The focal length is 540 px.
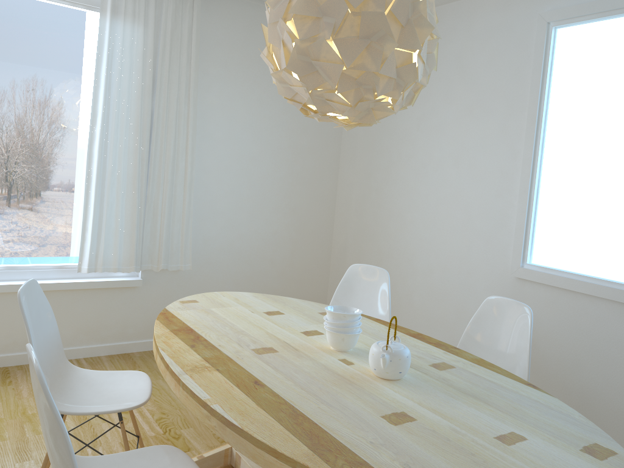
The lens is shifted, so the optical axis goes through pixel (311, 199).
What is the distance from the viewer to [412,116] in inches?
161

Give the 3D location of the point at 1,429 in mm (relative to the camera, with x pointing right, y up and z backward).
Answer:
(-1550, -1148, -2692)

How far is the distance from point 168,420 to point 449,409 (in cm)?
185

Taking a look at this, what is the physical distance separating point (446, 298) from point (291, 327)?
1705mm

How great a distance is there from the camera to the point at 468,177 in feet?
11.9

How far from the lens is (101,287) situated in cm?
372

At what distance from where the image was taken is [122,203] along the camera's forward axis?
12.1ft

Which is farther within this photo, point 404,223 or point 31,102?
point 404,223

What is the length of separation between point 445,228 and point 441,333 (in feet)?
2.39

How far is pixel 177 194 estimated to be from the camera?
3933 mm

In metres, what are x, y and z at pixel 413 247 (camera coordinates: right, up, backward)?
(0.76, -0.36, -4.02)

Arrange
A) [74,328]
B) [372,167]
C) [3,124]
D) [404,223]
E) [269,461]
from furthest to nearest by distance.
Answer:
[372,167] → [404,223] → [74,328] → [3,124] → [269,461]

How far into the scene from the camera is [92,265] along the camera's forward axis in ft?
11.9

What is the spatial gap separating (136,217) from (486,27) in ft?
8.79

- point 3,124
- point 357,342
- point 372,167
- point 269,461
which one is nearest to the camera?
point 269,461

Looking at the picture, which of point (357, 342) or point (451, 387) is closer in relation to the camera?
point (451, 387)

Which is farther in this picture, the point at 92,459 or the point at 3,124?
the point at 3,124

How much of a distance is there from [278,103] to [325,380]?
2.98m

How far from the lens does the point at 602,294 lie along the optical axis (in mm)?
2813

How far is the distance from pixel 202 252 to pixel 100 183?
3.05 feet

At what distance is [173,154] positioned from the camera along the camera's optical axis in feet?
12.7

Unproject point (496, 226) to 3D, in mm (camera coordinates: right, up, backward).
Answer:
(1172, -168, -3430)

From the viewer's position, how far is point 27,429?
2720mm
